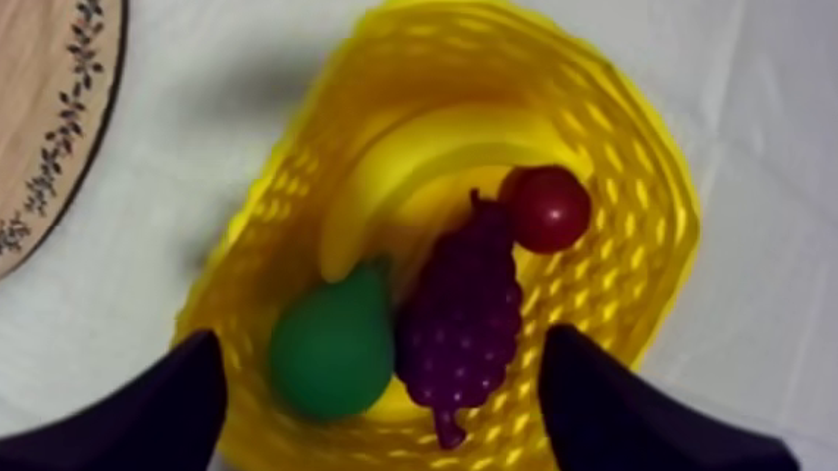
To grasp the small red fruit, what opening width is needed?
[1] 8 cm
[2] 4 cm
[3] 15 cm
[2] 4 cm
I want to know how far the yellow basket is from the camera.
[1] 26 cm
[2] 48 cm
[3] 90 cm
[1] 26 cm
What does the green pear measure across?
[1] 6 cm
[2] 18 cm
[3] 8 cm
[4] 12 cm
[1] 6 cm
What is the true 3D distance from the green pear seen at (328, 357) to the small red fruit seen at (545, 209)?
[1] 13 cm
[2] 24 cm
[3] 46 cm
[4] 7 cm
[1] 13 cm
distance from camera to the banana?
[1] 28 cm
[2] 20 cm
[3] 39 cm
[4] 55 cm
[1] 28 cm
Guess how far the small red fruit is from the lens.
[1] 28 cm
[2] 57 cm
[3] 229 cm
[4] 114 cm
[1] 28 cm
